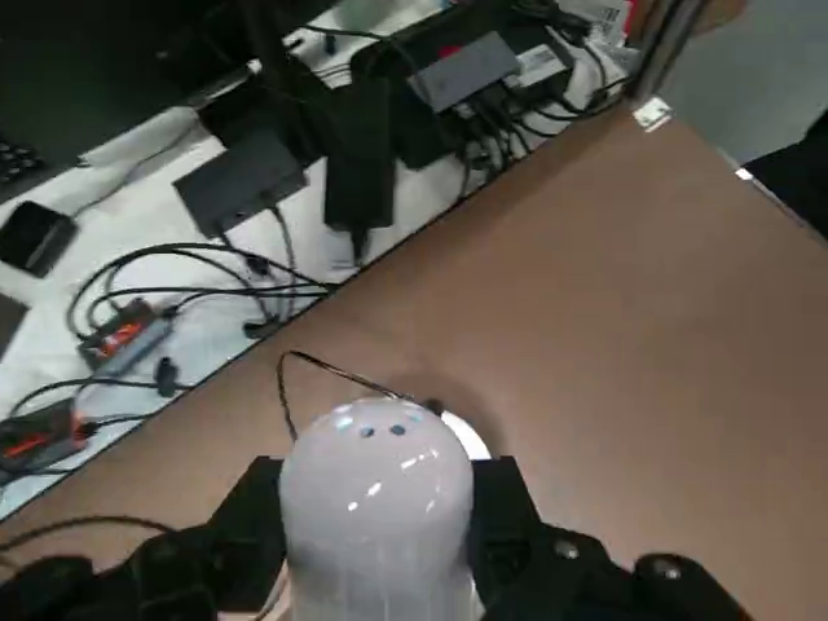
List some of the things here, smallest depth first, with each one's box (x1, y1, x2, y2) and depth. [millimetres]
- black monitor: [0, 0, 335, 167]; 486 mm
- black power adapter: [322, 79, 396, 265]; 606 mm
- black keyboard: [0, 136, 44, 190]; 635 mm

